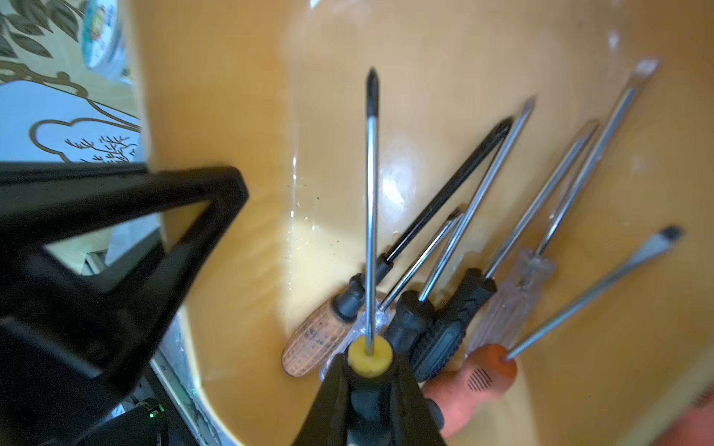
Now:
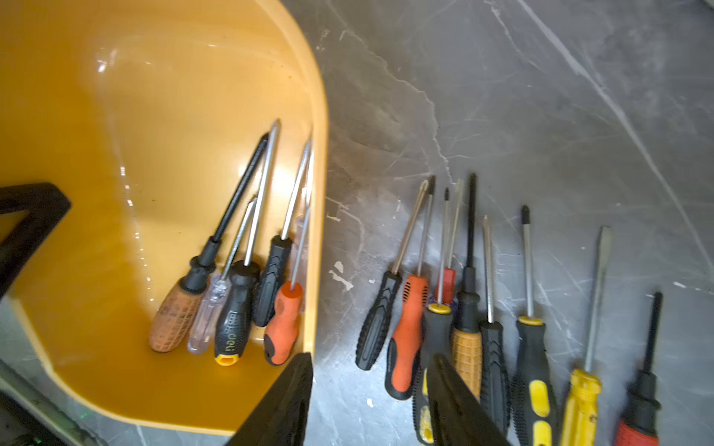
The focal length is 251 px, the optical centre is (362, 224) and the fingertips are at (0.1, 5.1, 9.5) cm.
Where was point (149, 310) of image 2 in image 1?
[285, 321]
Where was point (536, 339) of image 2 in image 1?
out of view
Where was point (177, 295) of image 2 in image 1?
[328, 320]
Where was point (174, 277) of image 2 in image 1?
[320, 292]
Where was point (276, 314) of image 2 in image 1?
[458, 382]
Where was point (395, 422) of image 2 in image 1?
out of view
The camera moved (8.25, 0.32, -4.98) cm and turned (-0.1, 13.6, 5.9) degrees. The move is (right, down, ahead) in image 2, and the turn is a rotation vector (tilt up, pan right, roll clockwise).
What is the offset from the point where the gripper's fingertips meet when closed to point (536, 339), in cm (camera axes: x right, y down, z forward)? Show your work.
Same point in image 1: out of view, so can't triangulate
Depth ~ 16.8 cm
Right of the camera ~ 11.6 cm
Down from the camera ~ 7.2 cm
Offset = (right, down, depth) - fingertips = (11.6, 7.2, 16.8) - (0.1, 5.1, 9.5) = (11.5, 2.1, 7.3) cm
Between the fingers? no
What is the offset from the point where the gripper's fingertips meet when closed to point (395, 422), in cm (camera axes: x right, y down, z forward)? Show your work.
Same point in image 1: out of view, so can't triangulate
Depth ~ 20.5 cm
Right of the camera ~ 2.6 cm
Down from the camera ~ 15.1 cm
Offset = (right, down, depth) - fingertips = (2.6, 15.1, 20.5) - (0.1, 5.1, 9.5) = (2.5, 10.0, 11.0) cm
Between the fingers? no
